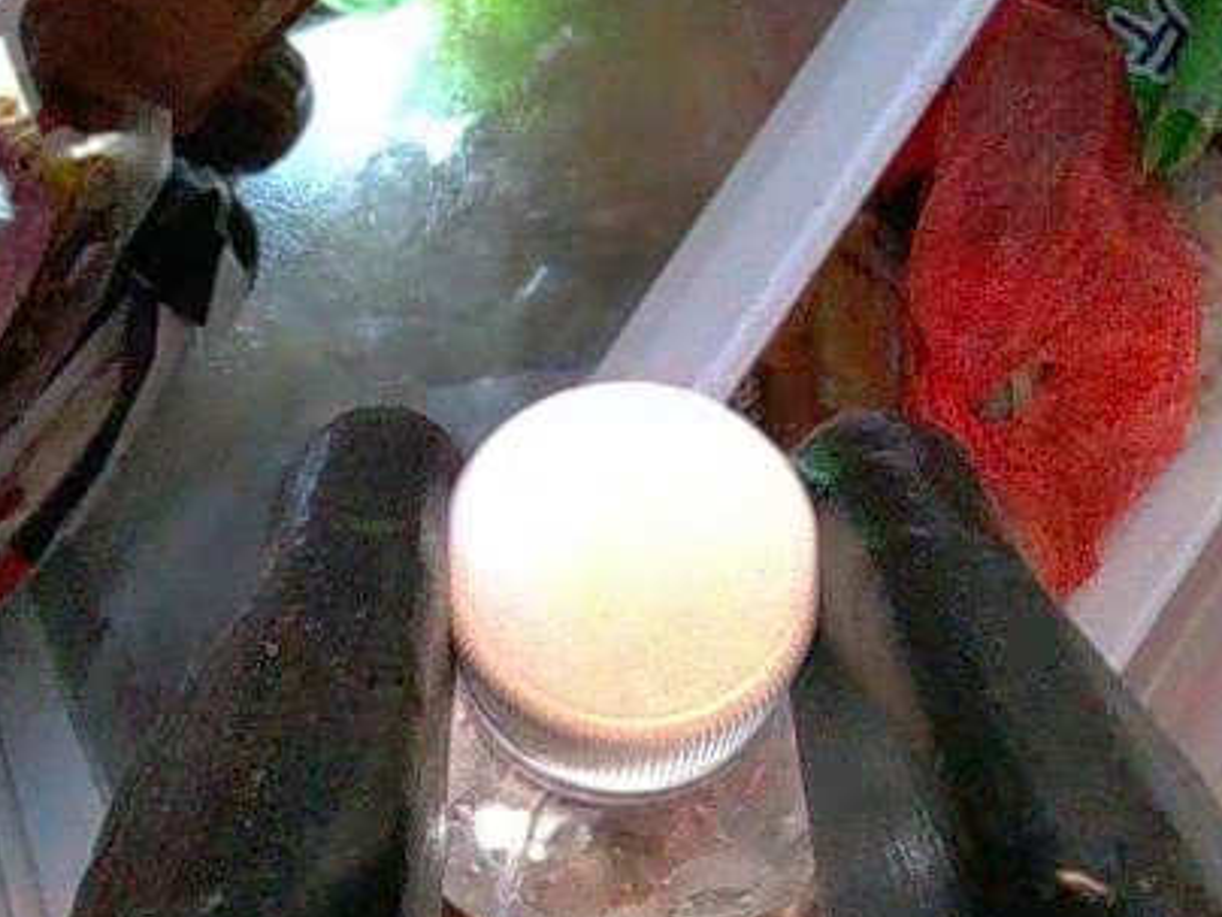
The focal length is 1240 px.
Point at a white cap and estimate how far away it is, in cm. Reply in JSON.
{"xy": [633, 537], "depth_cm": 8.6}
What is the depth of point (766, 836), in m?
0.11
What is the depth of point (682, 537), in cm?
8.6
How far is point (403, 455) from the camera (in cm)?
9.3
